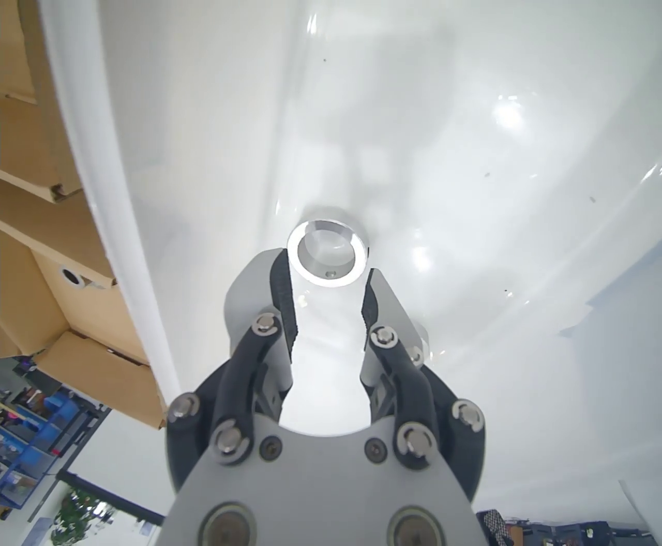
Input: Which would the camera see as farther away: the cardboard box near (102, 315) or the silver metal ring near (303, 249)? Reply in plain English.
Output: The cardboard box is further away.
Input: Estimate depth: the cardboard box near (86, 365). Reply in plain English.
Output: That's 33.9 cm.
